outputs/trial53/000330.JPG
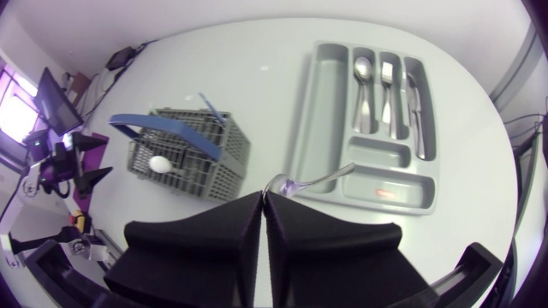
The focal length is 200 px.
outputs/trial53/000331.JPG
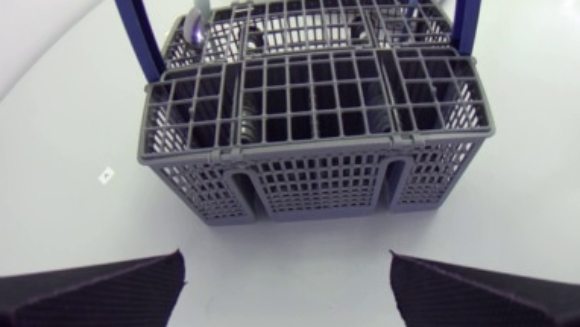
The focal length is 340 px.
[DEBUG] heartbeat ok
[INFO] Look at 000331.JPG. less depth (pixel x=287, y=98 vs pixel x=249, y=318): Pixel x=287, y=98.
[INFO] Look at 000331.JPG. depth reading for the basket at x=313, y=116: 19.6 centimetres.
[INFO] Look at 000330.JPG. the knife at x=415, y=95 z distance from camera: 34.9 centimetres.
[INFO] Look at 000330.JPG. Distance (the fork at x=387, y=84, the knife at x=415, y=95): 7.8 centimetres.
